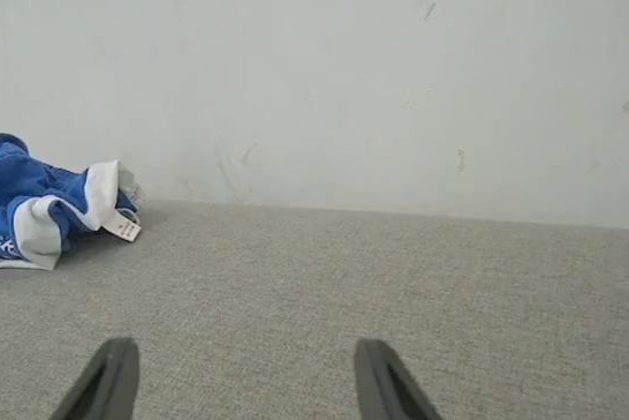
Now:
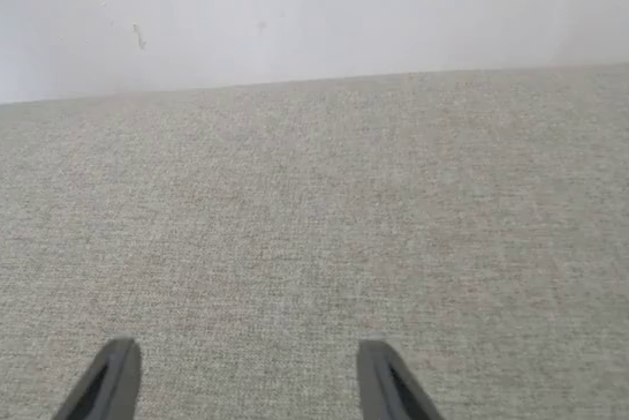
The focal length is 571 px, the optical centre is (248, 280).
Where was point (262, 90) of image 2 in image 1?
out of view
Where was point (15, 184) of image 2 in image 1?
[414, 309]
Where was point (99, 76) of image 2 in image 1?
[409, 190]
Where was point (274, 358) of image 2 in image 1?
out of view
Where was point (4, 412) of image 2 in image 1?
out of view
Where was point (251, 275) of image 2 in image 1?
out of view
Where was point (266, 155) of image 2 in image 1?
out of view
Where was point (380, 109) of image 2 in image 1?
out of view
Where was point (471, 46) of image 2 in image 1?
out of view
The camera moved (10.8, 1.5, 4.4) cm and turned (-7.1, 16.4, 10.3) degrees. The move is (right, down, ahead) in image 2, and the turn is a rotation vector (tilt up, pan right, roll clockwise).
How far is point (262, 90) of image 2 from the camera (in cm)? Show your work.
Same point in image 1: out of view, so can't triangulate
Depth ≈ 34.4 cm
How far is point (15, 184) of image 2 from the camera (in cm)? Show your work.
Same point in image 1: (414, 309)
Lens distortion: small
Corrected for the turn = (414, 309) rotated by (7.1, -16.4, -10.3) degrees = (243, 224)
Shift in x = 243 - 15 = 228 px
Pixels from centre = 243 - 248 = -5 px
Depth = (focal length × move right - pixels from centre × move ahead) / shift = (571 × 10.8 - (-5) × 4.4) / 228 = (6166.8 - (-22)) / 228 = 6188.8 / 228 = 27.1 cm
